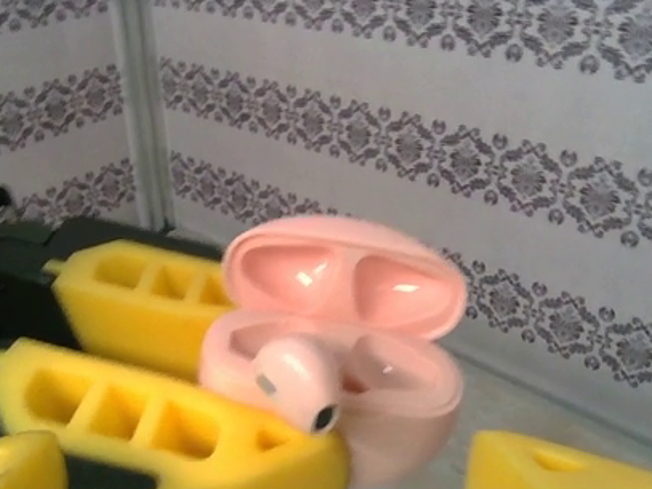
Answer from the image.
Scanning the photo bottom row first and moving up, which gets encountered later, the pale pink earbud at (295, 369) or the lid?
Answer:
the lid
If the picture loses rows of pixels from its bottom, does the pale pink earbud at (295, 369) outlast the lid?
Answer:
no
